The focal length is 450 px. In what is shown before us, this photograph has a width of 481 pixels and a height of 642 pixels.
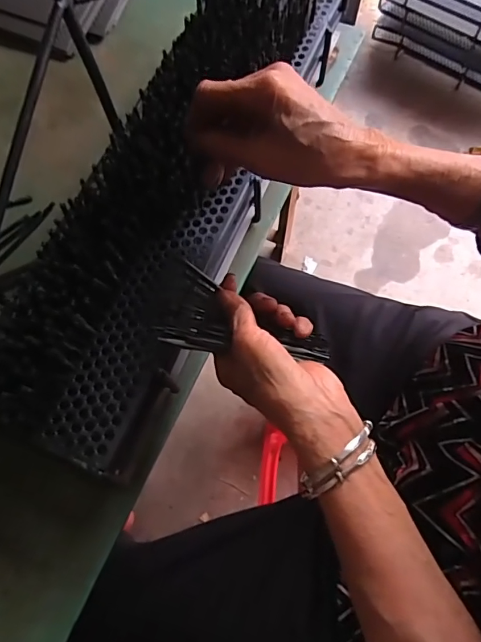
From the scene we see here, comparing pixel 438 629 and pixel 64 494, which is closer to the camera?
pixel 438 629

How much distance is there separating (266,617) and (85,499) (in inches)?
8.58

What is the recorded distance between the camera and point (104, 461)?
342 mm

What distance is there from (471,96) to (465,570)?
146.9cm

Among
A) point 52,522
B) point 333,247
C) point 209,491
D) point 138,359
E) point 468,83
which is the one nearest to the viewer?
point 138,359

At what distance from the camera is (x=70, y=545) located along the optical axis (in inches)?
15.70

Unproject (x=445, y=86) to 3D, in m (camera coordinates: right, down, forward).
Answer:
(0.645, -0.738, 1.410)

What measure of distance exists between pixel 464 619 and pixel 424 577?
32 millimetres

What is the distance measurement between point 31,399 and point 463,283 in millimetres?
1095

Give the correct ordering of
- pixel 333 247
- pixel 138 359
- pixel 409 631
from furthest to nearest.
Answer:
pixel 333 247 → pixel 138 359 → pixel 409 631

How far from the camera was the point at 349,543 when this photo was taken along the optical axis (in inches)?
10.70

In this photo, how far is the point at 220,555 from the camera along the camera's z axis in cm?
49.2

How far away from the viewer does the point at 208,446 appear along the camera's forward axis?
39.51 inches

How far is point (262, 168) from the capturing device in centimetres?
32.0

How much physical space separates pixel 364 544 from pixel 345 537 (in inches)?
0.46

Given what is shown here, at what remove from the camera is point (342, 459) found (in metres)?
0.277

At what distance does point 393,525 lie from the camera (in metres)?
0.274

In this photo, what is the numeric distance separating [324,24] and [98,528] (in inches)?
22.89

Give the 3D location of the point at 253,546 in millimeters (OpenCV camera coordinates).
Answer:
(15, 250, 495)

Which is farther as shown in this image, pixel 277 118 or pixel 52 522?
pixel 52 522

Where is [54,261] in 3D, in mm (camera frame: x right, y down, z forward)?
(-149, -48, 361)

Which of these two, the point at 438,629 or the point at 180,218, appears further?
the point at 180,218

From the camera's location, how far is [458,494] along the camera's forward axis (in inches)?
13.05
